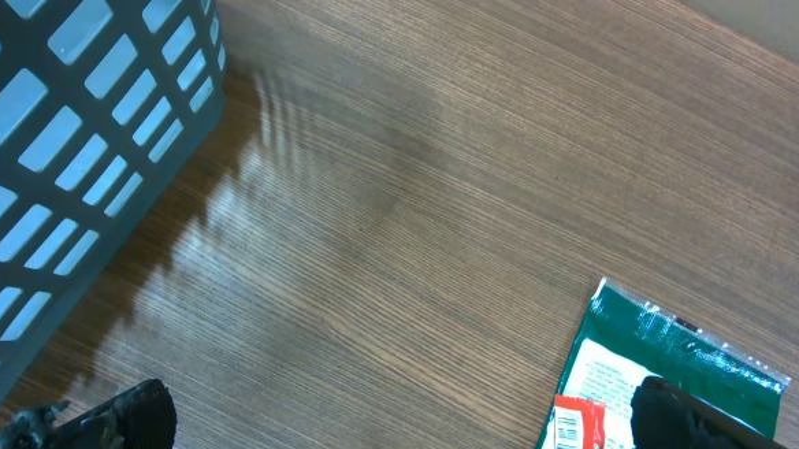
**Question:** If only the right half of the picture were kept, would the green package be cropped out?
[A] no [B] yes
**Answer:** [A] no

**Question:** Where should a text box go to avoid covering the red packet near <579, 433>, left or right?
[A] right [B] left
**Answer:** [B] left

